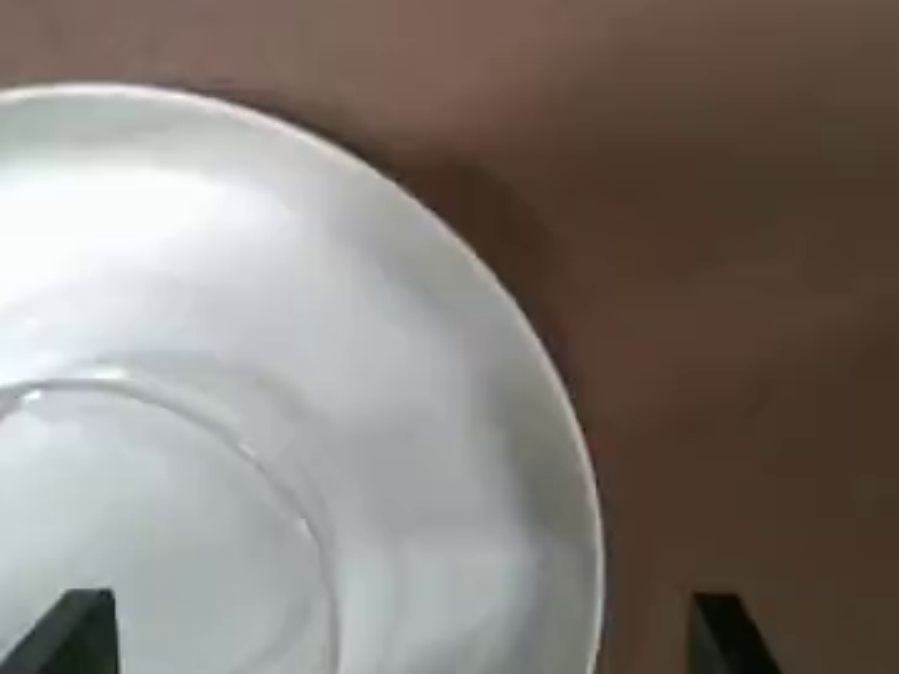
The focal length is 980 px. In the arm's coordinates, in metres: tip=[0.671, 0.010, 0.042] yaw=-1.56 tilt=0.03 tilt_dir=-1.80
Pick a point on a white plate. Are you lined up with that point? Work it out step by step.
White plate: at (13, 234)
Where the gripper would land: (416, 522)
Gap right in the image ≈ -0.074 m
Gap up in the image ≈ 0.058 m
Image right, in the arm's axes = (cos(yaw), sin(yaw)) = (cos(-1.56), sin(-1.56)) = (0.011, -1.000)
Image up, in the arm's axes = (-sin(yaw), cos(yaw)) = (1.000, 0.011)
Move = gap right * image right + gap up * image up = -0.074 * (0.011, -1.000) + 0.058 * (1.000, 0.011) = (0.057, 0.075) m
New position = tip + move = (0.671, 0.010) + (0.057, 0.075) = (0.728, 0.085) m
Distance to move = sqrt(0.057^2 + 0.075^2) = 0.094 m
Lined up (within 0.02 m)? 0.094 >= 0.02, so no
